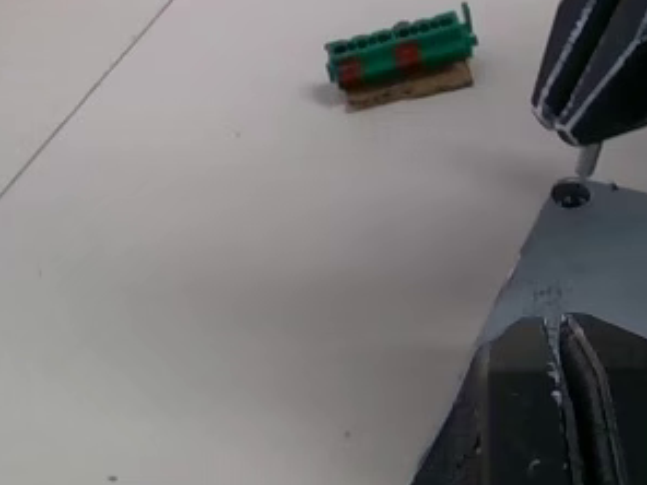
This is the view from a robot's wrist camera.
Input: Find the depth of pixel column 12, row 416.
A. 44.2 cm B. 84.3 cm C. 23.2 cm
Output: C.
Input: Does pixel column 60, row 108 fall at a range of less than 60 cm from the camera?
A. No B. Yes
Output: B.
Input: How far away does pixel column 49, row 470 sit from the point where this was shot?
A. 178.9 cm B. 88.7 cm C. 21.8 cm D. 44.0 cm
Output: C.
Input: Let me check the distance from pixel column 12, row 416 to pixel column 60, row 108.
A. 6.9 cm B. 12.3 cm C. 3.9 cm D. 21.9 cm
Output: B.
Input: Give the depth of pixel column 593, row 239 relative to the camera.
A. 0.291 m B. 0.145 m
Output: B.
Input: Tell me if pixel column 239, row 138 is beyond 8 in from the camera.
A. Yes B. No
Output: A.
